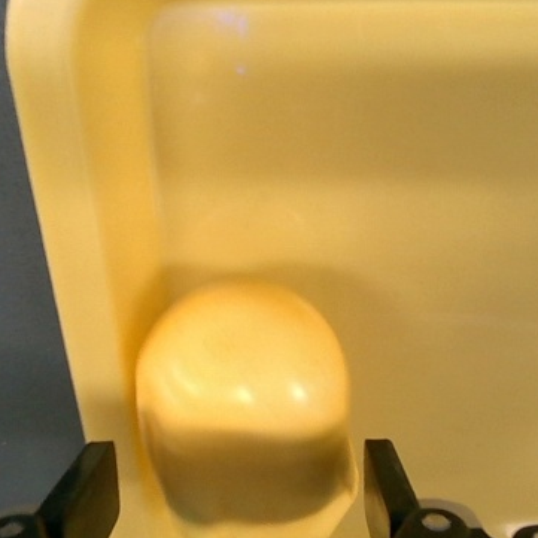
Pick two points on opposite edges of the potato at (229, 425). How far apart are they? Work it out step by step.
Physical size ≈ 5.6 cm
Edge pixels: (139, 434), (349, 415)
Apparent size = √((349 - 139)² + (434 - 415)²) = 211 px
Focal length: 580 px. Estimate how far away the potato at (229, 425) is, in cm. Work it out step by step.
Depth = focal length · physical size / apparent size = 580 · 5.6 / 211 = 15.4 cm
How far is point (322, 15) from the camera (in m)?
0.14
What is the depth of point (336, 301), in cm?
18.0
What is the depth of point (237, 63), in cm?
14.9
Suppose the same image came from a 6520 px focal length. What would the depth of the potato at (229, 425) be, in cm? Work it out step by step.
Depth = focal length · physical size / apparent size = 6520 · 5.6 / 211 = 173.0 cm
